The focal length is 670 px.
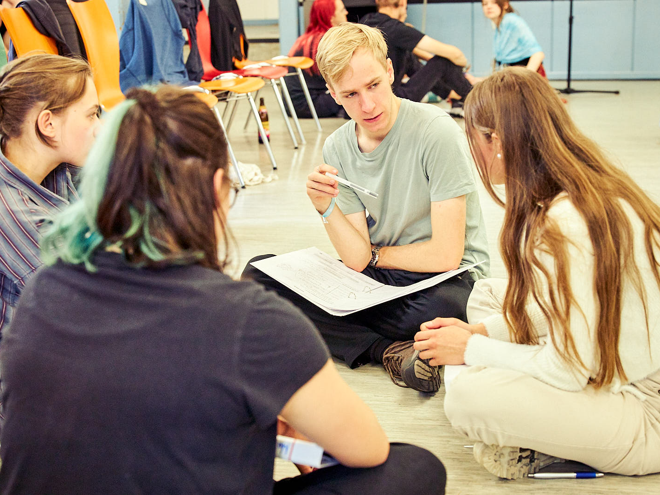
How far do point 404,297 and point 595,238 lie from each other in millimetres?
755

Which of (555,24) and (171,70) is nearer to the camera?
(171,70)

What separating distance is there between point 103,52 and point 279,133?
2333mm

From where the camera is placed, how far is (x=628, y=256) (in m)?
1.18

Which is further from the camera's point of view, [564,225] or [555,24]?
[555,24]

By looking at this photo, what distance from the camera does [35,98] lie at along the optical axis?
146 cm

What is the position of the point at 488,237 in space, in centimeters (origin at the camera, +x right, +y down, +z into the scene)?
(70, -4, 294)

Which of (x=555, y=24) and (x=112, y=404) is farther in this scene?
(x=555, y=24)

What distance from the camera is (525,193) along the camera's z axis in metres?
1.24

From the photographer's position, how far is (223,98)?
4.66 m

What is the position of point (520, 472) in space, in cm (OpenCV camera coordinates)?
(39, 46, 136)

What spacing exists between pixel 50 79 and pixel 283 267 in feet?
2.63

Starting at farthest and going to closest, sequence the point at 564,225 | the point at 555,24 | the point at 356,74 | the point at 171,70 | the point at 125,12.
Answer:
the point at 555,24 → the point at 125,12 → the point at 171,70 → the point at 356,74 → the point at 564,225

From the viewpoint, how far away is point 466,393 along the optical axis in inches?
51.9

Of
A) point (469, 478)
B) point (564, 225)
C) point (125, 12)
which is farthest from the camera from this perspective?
point (125, 12)

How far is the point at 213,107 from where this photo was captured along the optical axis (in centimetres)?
360

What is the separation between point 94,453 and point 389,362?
3.76 feet

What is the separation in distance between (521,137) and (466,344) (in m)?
0.46

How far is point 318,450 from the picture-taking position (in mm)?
862

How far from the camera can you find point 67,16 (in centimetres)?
345

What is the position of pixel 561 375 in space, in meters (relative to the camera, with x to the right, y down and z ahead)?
(0.44, 0.24, 1.26)

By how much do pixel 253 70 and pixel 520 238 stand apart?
3811 mm

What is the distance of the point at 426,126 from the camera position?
5.95 ft
